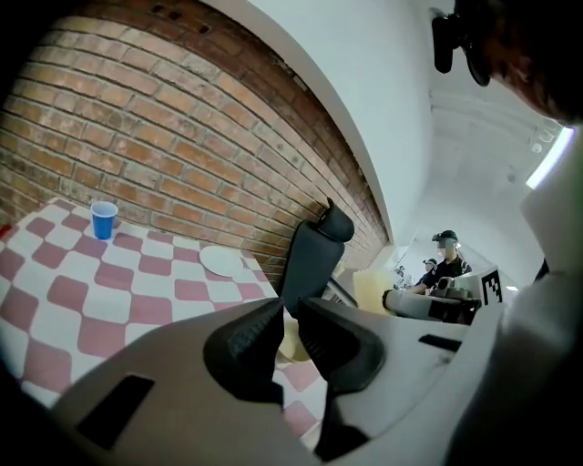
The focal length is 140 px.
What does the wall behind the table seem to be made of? It seems to be made of bricks.
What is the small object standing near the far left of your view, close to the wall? A blue cup
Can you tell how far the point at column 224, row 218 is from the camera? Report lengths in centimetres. 49.9 cm
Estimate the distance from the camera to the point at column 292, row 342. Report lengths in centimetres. 28.5 cm
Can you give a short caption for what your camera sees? Robot gripper over a checkered tabletop
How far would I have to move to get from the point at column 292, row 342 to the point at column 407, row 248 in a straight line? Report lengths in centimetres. 328.4 cm
